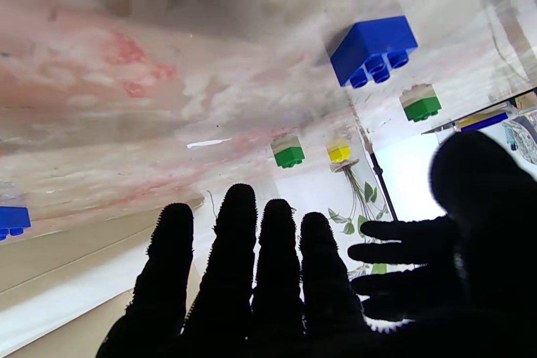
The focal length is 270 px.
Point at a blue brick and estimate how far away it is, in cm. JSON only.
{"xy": [378, 45], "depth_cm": 13.3}
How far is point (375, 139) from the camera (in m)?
0.571
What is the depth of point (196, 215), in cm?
59.9
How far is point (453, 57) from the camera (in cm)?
23.2
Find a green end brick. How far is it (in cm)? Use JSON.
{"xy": [424, 108], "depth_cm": 34.2}
